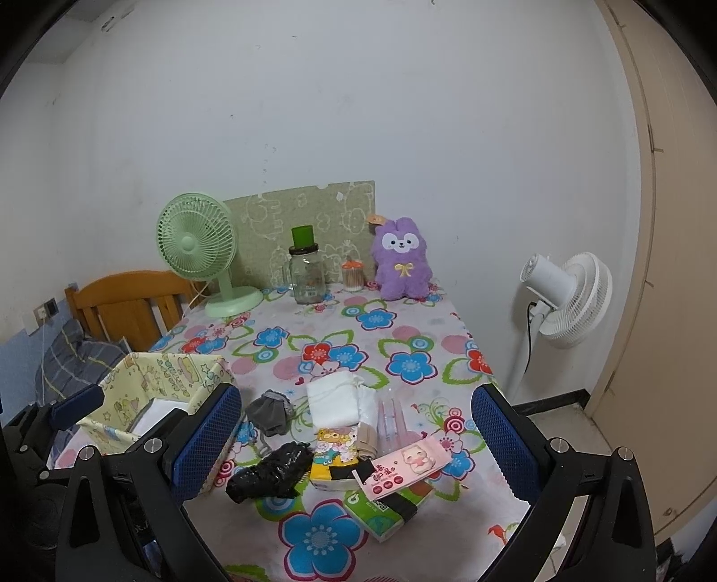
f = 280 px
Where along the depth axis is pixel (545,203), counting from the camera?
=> 26.1 inches
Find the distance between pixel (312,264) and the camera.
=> 25.2 inches
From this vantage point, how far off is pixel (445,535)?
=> 7.0 inches
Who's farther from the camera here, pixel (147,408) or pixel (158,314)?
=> pixel (158,314)
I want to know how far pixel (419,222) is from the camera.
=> 28.2 inches
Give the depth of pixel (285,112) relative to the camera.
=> 23.3 inches
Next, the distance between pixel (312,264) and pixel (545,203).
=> 28.4 inches
